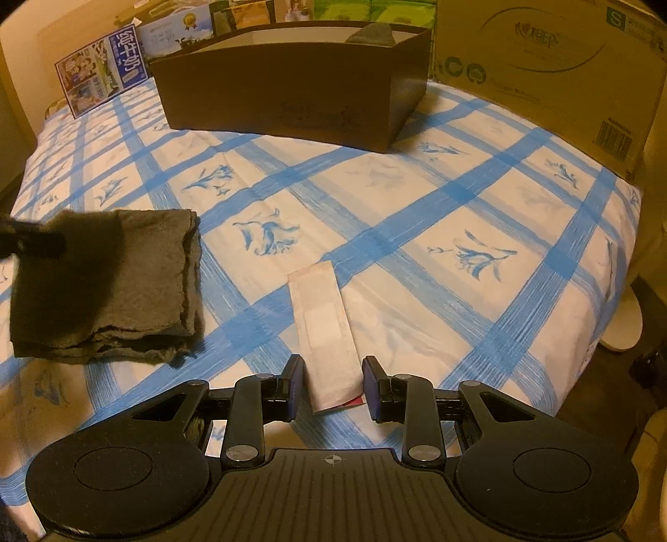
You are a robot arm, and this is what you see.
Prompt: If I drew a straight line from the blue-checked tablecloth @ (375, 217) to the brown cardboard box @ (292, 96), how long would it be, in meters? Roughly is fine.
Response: 0.17 m

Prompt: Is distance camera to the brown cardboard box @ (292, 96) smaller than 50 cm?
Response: Yes

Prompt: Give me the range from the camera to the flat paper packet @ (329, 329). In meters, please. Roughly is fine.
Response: 0.16 m

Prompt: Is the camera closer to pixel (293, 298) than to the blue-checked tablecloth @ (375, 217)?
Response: Yes

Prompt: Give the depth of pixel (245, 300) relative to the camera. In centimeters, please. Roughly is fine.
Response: 20 cm

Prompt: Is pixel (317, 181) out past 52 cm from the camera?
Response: No

